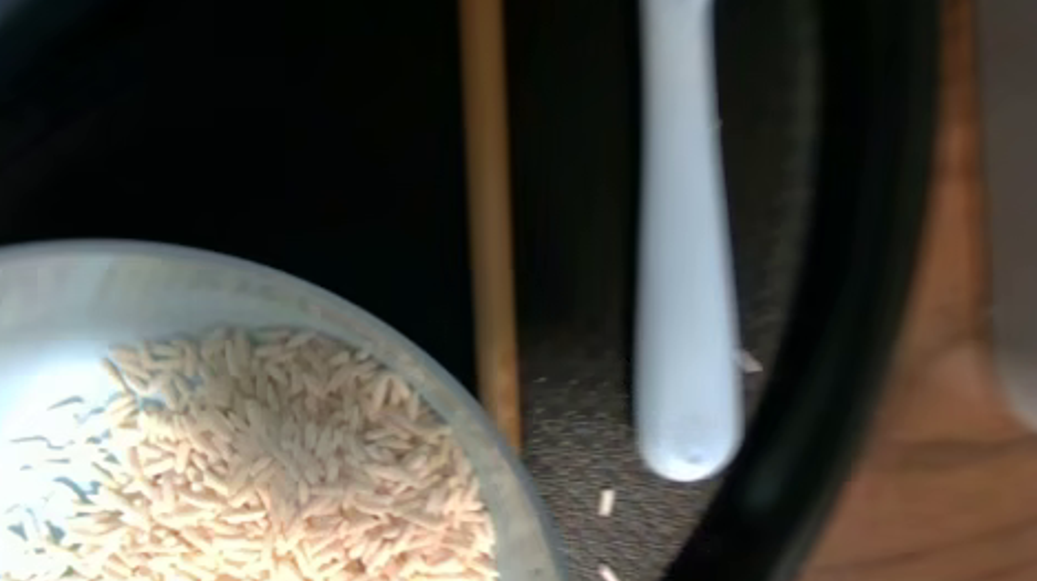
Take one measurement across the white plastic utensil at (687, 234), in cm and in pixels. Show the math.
Physical size ≈ 1.7 cm
Opposite edges: (640, 234), (728, 234)
Apparent size = 728 − 640 = 88 px
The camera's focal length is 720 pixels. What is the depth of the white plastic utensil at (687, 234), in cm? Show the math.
Depth = focal length × physical size / apparent size = 720 × 1.7 / 88 = 13.9 cm
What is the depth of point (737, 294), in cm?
14.9
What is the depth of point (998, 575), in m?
0.179
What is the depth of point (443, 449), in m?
0.134
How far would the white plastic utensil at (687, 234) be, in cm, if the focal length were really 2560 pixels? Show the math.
Depth = focal length × physical size / apparent size = 2560 × 1.7 / 88 = 49.5 cm
